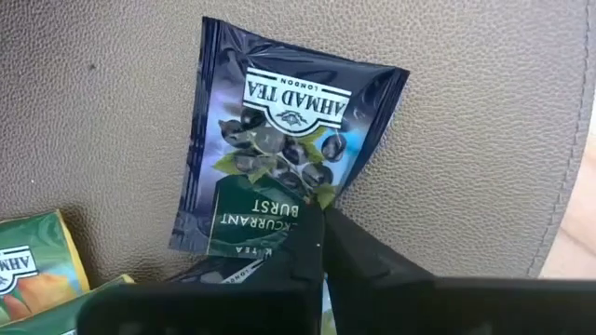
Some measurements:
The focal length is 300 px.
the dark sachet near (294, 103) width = 2.1 inches
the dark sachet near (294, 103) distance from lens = 3.5 inches
